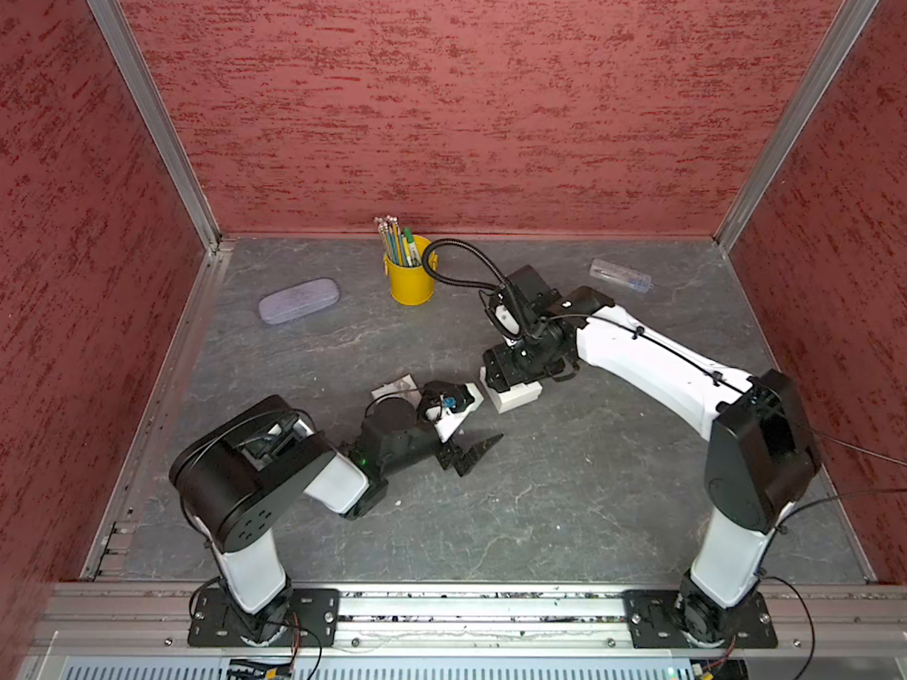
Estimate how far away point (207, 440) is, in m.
0.507
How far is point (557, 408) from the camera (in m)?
0.971
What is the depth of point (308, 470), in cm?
50.2
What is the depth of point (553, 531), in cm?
83.7
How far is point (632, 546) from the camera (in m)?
0.824
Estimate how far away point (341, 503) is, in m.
0.671
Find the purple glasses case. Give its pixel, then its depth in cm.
(297, 299), 107.4 cm
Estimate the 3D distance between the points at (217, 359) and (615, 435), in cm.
75.4
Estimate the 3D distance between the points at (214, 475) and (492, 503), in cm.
50.7
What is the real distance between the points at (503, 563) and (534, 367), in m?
0.309
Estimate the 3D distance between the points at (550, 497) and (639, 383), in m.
0.380
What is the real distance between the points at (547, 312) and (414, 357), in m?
0.442
